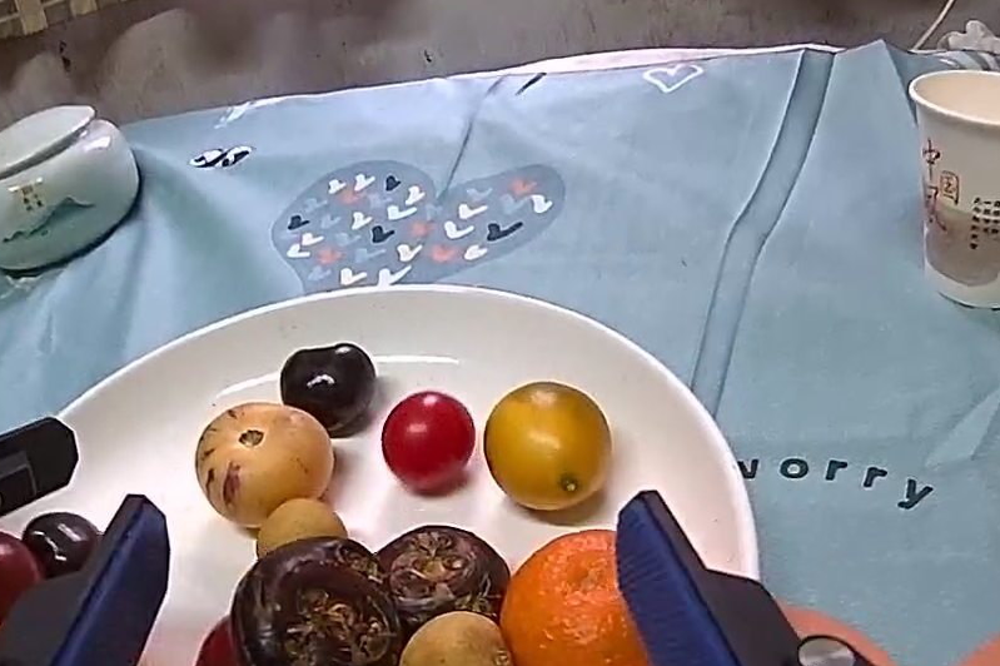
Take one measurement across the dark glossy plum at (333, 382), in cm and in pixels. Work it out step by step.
True size ≈ 3.5 cm
Endpoints: (292, 354), (369, 407)
Size in pixels = √((369 − 292)² + (407 − 354)²) = 93 px
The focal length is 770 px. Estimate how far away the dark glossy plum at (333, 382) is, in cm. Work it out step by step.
Depth = focal length × true size ÷ size in pixels = 770 × 3.5 ÷ 93 = 29.0 cm
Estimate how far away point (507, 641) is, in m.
0.17
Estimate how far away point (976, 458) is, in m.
0.20
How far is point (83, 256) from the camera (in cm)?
51.1
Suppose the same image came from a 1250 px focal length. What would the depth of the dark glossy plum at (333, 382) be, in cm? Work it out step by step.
Depth = focal length × true size ÷ size in pixels = 1250 × 3.5 ÷ 93 = 47.0 cm
